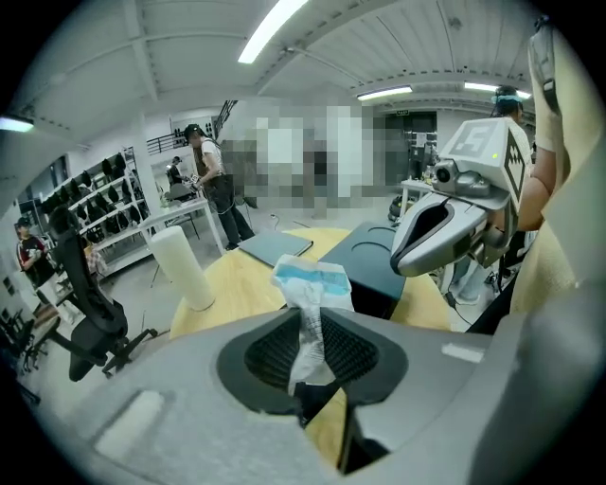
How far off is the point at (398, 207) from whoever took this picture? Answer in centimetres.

197.9 cm

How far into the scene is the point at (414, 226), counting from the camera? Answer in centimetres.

13.2 cm

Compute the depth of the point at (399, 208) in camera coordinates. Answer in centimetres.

196.4 cm

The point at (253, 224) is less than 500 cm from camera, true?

Yes

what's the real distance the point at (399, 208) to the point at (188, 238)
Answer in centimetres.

375.2 cm

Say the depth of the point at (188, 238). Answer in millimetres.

2325 mm

